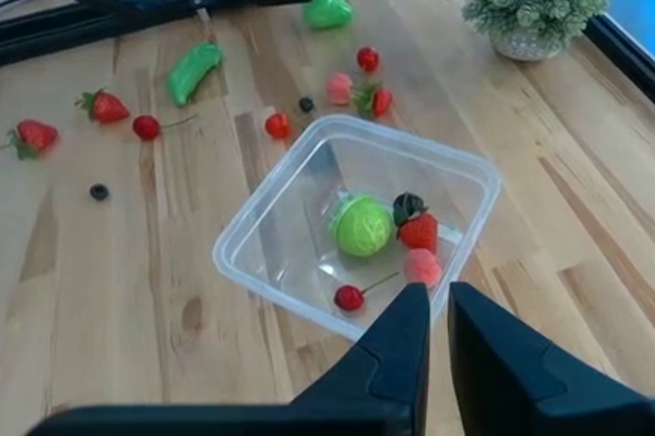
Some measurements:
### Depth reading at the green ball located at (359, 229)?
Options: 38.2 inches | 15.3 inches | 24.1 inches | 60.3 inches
15.3 inches

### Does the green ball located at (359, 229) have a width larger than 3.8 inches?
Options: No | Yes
No

